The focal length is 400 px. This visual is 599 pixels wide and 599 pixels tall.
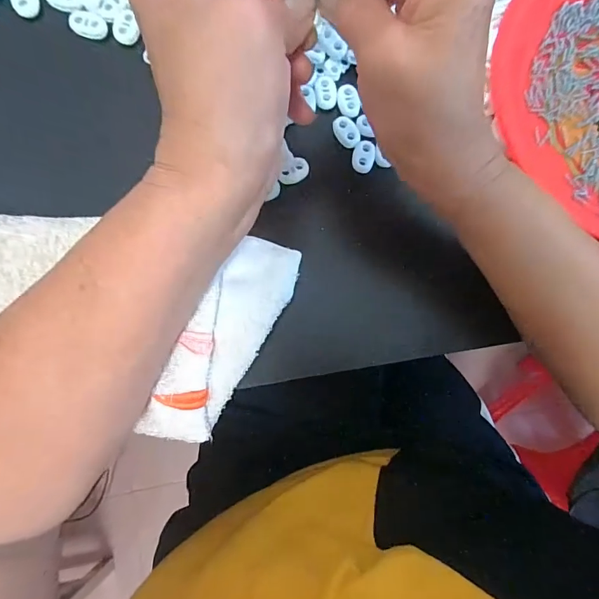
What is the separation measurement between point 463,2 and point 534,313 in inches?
6.13

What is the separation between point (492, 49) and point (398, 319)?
201 millimetres

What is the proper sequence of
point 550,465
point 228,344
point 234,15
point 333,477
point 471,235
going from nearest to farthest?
point 234,15
point 471,235
point 228,344
point 333,477
point 550,465

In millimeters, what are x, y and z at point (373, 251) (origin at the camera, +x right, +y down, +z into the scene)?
(57, -34, 298)

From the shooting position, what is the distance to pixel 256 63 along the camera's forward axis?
17.3cm

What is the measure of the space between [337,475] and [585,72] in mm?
359

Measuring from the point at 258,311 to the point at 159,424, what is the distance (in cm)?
8.7

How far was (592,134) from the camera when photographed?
28.5cm

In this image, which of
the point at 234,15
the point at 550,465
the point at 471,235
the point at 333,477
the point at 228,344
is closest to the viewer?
the point at 234,15

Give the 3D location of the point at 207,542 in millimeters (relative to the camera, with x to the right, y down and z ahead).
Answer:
(-58, 161, 265)

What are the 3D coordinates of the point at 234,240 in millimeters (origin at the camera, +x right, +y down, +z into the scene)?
(-30, -28, 212)

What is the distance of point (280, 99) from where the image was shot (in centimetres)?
18.7

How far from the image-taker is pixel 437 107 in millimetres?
174

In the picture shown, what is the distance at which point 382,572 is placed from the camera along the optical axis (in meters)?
0.204

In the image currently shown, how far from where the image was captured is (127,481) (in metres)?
0.981

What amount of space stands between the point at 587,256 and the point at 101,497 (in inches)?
41.35

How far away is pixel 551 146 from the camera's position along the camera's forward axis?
286 mm

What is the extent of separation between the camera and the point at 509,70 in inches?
11.38

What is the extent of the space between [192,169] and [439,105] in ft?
0.355

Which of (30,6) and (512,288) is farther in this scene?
(30,6)

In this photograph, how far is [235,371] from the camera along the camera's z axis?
0.255 m

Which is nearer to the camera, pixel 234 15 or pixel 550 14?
pixel 234 15

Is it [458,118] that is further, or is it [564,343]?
[564,343]
